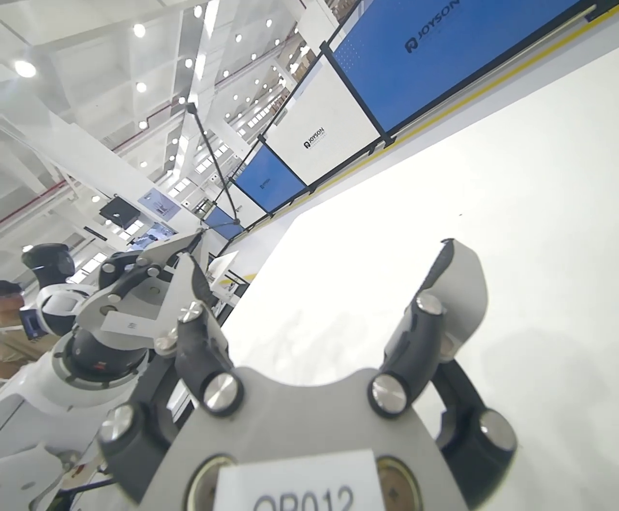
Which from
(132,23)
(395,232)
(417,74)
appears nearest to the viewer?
(395,232)

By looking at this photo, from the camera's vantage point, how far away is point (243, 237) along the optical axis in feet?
14.33

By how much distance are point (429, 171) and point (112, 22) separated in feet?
18.98

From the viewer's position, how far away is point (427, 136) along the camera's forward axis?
163.2 centimetres

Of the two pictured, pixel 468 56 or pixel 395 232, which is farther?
pixel 468 56

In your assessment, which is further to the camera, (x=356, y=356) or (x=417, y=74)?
(x=417, y=74)

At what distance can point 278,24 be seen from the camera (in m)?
6.30

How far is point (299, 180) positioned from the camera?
9.965 feet

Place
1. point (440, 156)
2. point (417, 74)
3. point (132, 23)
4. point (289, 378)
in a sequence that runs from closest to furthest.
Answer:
point (289, 378), point (440, 156), point (417, 74), point (132, 23)

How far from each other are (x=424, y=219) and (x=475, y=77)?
205.1 cm

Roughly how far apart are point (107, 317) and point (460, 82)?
2356 mm

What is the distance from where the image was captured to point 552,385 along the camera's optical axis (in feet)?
0.43

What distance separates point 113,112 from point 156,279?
7082 mm

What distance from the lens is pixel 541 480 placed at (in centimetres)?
11.0

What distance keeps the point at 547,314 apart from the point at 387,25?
2.20 m

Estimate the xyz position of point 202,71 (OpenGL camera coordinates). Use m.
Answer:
(-2.757, 4.242, -5.374)

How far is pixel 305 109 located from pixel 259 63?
229.09 inches

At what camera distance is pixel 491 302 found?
0.598 ft

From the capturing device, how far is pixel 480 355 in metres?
0.16

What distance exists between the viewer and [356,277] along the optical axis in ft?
1.08

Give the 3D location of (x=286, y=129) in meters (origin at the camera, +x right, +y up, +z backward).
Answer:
(-0.307, 1.306, -2.520)

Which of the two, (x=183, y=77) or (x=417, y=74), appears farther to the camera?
(x=183, y=77)

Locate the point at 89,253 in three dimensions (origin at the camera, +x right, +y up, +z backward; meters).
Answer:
(-5.669, -0.297, -5.387)
